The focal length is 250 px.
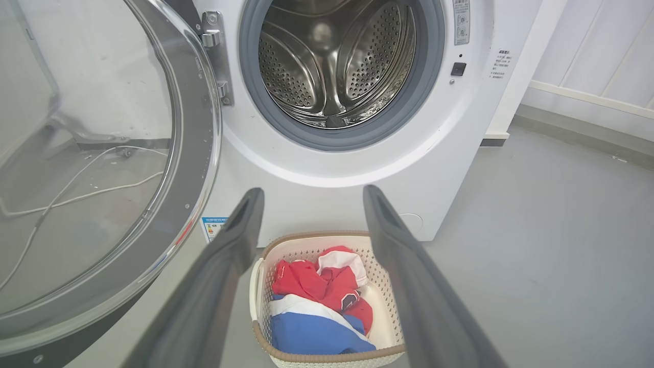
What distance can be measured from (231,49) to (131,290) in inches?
13.77

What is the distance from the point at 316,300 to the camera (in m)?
0.47

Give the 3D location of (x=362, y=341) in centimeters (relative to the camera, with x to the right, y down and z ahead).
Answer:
(6.5, 28.1, 42.2)

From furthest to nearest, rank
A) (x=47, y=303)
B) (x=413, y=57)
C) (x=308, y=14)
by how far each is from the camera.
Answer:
(x=308, y=14) > (x=413, y=57) > (x=47, y=303)

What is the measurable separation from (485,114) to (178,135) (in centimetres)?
52.0

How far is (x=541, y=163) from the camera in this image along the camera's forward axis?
1124 millimetres

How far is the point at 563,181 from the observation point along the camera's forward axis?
40.26 inches

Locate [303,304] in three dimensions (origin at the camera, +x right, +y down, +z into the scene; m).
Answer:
(-0.037, 0.220, 0.432)

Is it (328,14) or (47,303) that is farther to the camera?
(328,14)

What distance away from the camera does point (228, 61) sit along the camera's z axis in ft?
1.31

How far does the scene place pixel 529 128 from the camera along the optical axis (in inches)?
57.45

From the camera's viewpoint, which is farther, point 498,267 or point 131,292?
point 498,267

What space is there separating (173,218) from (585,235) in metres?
1.15

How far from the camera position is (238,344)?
1.599 ft

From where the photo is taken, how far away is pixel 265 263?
492 millimetres

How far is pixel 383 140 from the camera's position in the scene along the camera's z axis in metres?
0.51

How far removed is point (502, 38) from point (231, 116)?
18.69 inches

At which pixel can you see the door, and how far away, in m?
[194,153], 0.324 m
